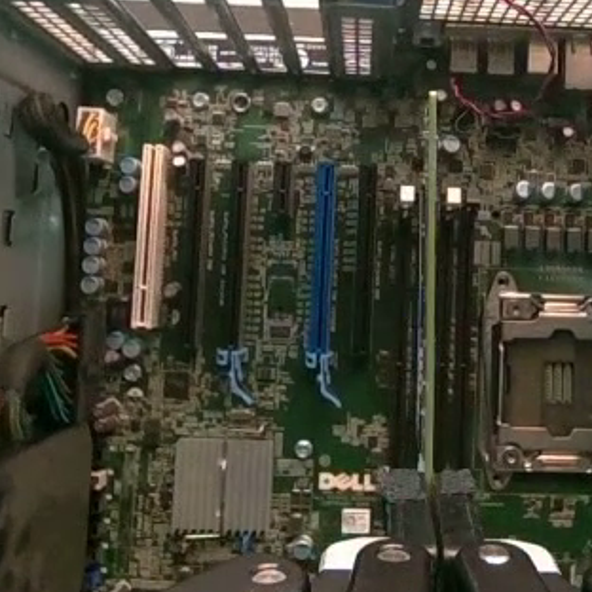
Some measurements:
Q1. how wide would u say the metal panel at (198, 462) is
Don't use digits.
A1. Two centimetres

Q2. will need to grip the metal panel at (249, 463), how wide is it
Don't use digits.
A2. Two centimetres

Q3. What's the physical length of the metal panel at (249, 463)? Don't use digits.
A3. Four centimetres

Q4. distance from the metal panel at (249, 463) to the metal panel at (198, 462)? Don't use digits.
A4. Two centimetres

